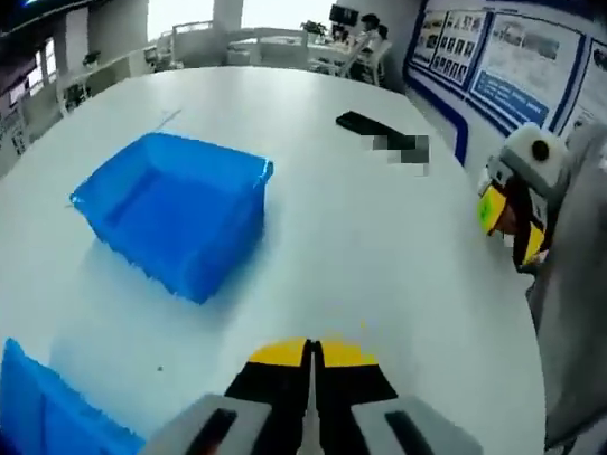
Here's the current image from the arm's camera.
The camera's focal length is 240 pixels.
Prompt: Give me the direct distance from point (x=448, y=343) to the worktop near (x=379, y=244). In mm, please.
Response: 116 millimeters

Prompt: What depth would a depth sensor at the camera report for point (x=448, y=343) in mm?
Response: 156 millimeters

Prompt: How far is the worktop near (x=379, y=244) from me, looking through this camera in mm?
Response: 219 millimeters

